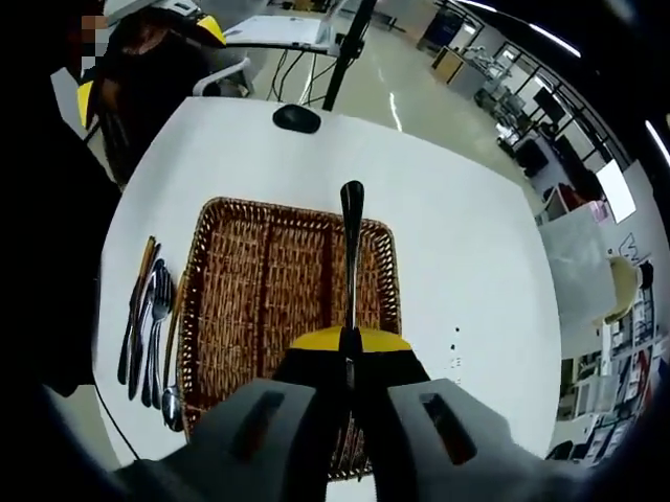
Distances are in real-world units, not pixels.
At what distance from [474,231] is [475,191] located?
141 millimetres

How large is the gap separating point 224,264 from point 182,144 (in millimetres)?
257

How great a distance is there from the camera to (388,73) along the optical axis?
8.596 feet

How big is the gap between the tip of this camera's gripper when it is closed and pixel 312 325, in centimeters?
15.3

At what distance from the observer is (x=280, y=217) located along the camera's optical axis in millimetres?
286

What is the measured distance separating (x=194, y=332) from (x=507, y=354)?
0.575 m

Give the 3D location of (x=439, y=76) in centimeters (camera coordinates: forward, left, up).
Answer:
(355.1, -198.5, 337.3)

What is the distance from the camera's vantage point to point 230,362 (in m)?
0.205

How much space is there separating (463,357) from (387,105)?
242.3cm

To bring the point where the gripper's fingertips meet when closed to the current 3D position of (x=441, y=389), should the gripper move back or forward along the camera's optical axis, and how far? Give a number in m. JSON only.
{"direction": "back", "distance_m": 0.072}

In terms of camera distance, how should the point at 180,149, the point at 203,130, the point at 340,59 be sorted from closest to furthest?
the point at 180,149
the point at 203,130
the point at 340,59

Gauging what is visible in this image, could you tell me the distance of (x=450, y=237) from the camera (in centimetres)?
41.0

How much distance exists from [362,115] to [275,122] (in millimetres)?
1694

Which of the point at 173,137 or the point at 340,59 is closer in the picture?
the point at 173,137

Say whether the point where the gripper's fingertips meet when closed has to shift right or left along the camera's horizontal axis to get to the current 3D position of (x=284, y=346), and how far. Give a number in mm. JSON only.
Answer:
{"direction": "left", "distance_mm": 87}

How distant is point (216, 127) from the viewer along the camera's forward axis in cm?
34.6

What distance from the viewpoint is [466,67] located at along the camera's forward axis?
113.97 inches

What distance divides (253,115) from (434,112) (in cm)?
284.5

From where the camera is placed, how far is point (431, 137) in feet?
6.867

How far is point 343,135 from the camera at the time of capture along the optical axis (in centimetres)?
43.9

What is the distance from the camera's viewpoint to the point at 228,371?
7.80 inches

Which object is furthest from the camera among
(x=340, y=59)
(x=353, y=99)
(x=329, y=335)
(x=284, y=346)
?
(x=353, y=99)

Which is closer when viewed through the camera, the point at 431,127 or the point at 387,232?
the point at 387,232

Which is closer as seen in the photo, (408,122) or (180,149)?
(180,149)

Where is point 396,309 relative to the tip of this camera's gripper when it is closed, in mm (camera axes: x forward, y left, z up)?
(134, -51, -39)

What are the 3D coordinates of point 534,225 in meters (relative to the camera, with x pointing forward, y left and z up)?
(0.610, -0.707, 0.033)

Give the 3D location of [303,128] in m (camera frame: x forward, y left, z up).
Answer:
(0.400, 0.086, 0.211)
